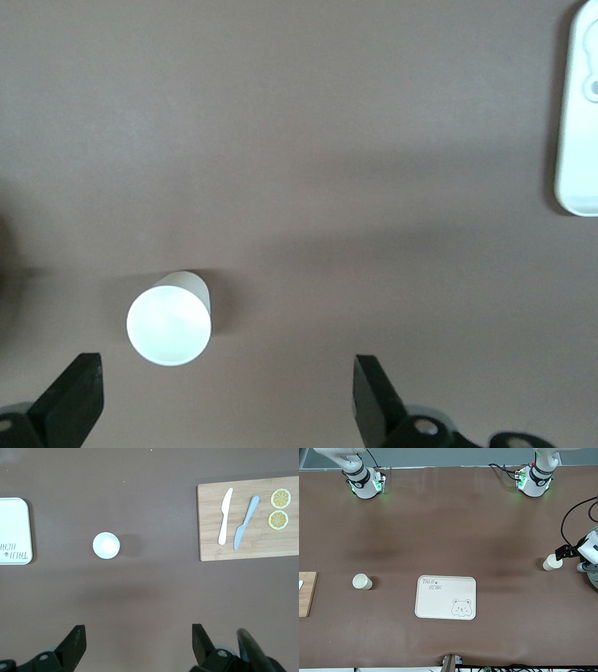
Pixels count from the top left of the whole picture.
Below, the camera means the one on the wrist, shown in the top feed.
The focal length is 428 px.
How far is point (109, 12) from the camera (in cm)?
42.3
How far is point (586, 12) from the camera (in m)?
0.418
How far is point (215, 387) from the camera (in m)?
0.489
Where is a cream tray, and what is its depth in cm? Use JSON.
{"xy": [584, 111], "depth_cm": 43.6}
